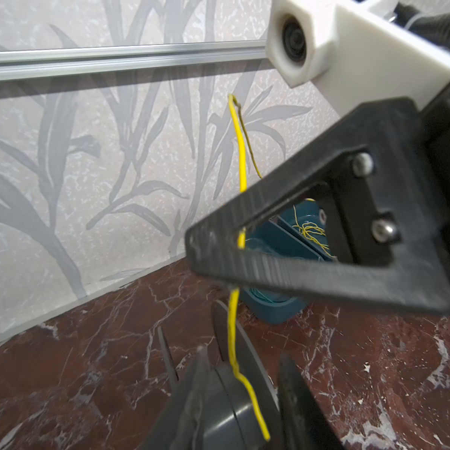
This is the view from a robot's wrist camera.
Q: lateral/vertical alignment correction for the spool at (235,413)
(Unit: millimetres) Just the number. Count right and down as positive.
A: [-5, 155]
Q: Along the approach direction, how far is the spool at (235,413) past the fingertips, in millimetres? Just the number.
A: 70
